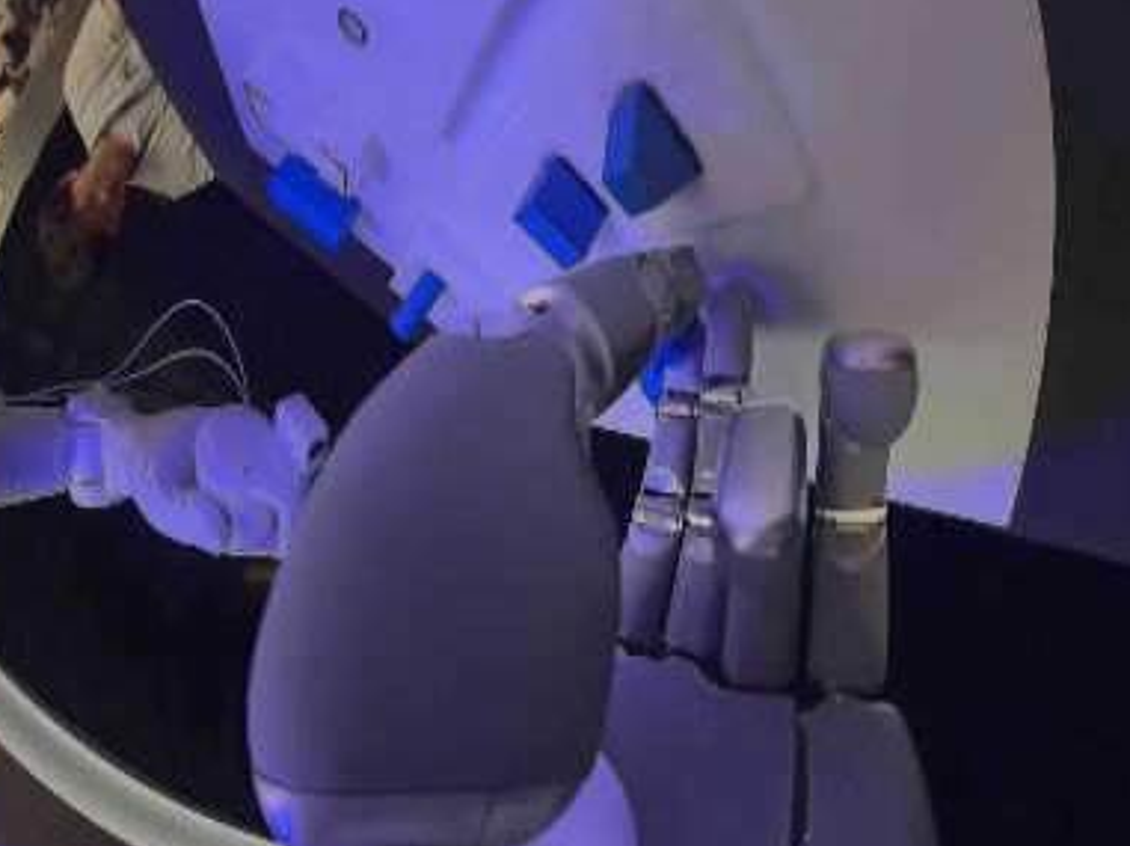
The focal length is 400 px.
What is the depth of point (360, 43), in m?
0.096
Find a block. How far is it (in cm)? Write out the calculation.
Location: (648, 152)
Edge pixels: (611, 112), (669, 194)
Size in the image = sqrt((669 - 611)^2 + (194 - 112)^2) = 100 px
Physical size ≈ 1.9 cm
Depth = focal length * physical size / size in the image = 400 * 1.9 / 100 = 7.6 cm
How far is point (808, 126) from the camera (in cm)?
6.4
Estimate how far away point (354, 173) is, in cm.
15.9
